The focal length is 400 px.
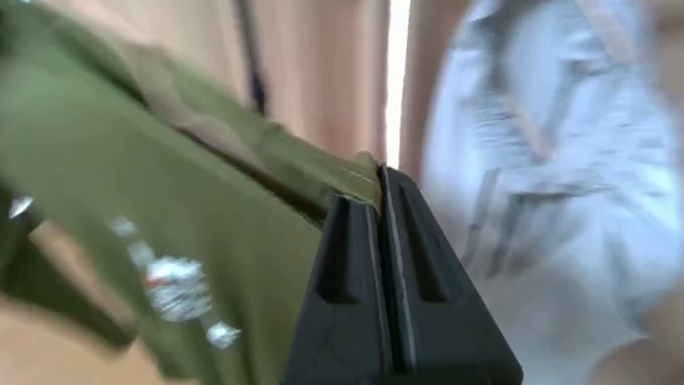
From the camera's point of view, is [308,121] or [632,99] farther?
[308,121]

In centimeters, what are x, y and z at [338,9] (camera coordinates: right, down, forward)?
(-0.6, -34.4, 76.2)

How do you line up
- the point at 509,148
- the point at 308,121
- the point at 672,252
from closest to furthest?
1. the point at 672,252
2. the point at 509,148
3. the point at 308,121

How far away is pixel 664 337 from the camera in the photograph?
29.29 inches

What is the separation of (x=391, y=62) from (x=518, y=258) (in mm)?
398

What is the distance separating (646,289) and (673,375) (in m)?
0.716

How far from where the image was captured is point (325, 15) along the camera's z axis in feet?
2.520

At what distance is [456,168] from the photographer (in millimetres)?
627

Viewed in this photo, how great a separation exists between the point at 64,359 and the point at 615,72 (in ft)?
5.172

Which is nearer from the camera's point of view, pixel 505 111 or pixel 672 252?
pixel 672 252

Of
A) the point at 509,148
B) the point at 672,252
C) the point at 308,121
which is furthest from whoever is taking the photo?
the point at 308,121

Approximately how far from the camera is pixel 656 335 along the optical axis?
0.744 metres

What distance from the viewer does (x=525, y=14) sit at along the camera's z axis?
438 mm

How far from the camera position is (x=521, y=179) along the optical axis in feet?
1.245

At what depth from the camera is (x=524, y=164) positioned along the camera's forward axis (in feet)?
1.323

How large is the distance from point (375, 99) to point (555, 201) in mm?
459

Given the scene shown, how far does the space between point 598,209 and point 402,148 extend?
49.6 centimetres

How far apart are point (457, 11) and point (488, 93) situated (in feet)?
0.710

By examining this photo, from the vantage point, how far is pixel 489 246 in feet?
1.740

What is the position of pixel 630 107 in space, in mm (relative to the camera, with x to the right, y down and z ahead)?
(212, -62, 293)

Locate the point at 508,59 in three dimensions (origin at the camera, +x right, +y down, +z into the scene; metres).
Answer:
(0.199, -0.158, 0.480)

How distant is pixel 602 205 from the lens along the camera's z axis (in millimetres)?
316
